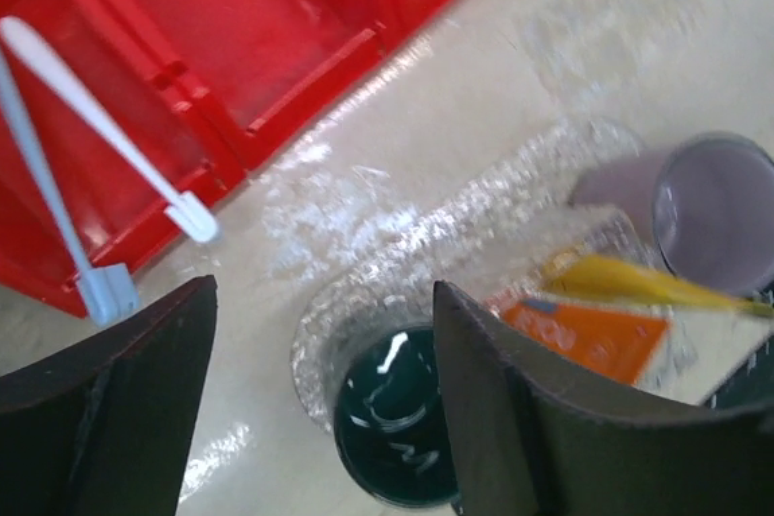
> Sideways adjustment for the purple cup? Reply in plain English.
Taken left-right from the claw, the purple cup is located 23.4 cm right.
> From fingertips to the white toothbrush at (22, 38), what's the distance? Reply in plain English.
The separation between the fingertips and the white toothbrush at (22, 38) measures 25.6 cm.
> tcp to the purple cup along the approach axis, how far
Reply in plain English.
To be level with the purple cup, the gripper must still advance 14.6 cm.
